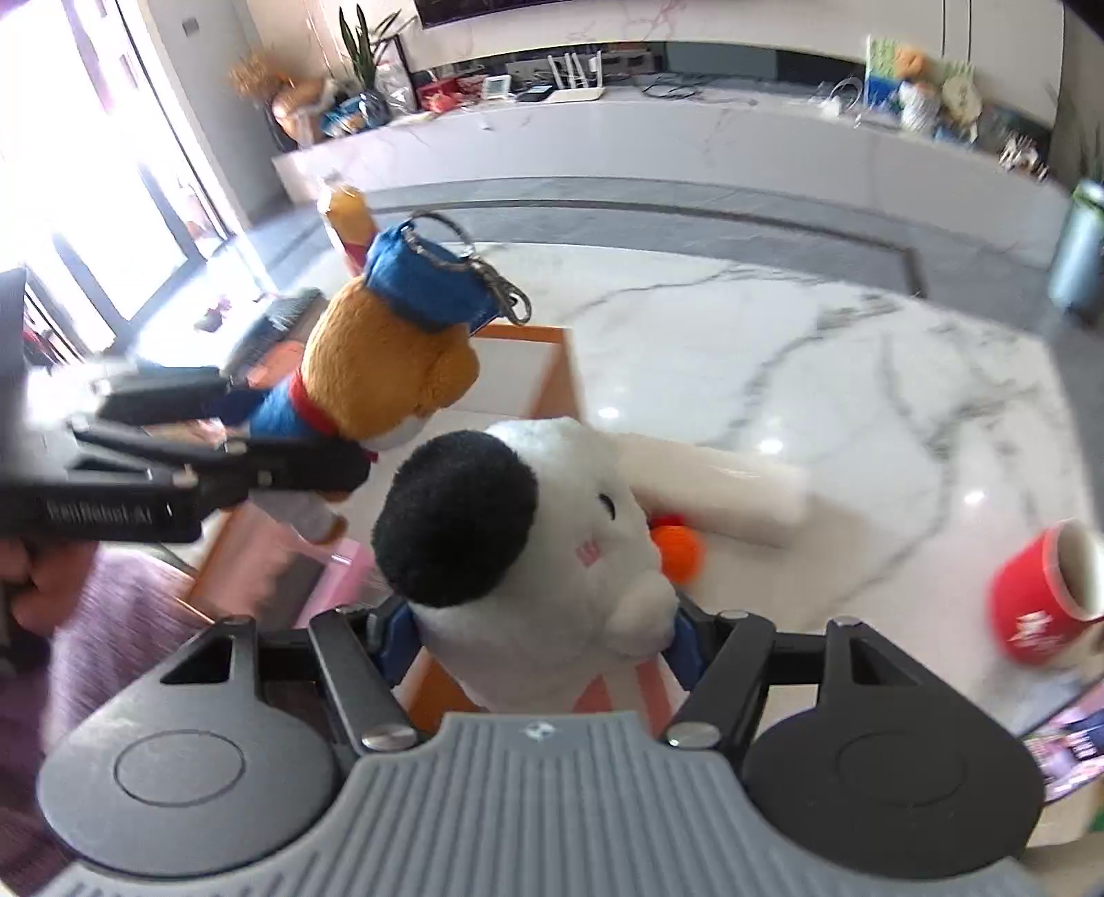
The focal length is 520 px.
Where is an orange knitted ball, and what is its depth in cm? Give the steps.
Pixel: (680, 546)
Opposite edges: (672, 525), (690, 582)
Span in the image = √((690 − 672)² + (582 − 525)²) = 60 px
Physical span ≈ 4.0 cm
Distance = focal length × physical span ÷ span in the image = 520 × 4.0 ÷ 60 = 34.7 cm
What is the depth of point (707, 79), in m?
1.412
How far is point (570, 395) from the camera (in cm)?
38.5
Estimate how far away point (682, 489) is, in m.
0.365
